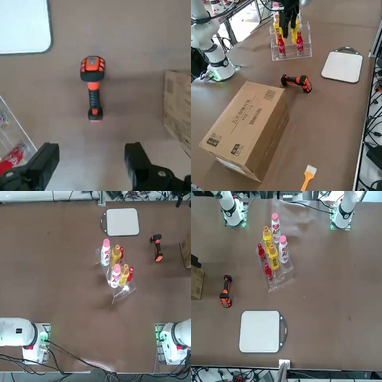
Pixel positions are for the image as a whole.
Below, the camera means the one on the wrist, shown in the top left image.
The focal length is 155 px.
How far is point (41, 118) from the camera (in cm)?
55.8
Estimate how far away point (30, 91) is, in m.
0.533
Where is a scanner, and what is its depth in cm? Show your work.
Position in the image: (92, 87)
Opposite edges: (90, 121), (93, 56)
Size in the image = √((93 - 90)² + (121 - 56)²) = 65 px
Physical size ≈ 19.9 cm
Distance from the camera = focal length · physical size / size in the image = 155 · 19.9 / 65 = 47.5 cm
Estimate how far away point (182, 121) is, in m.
0.403
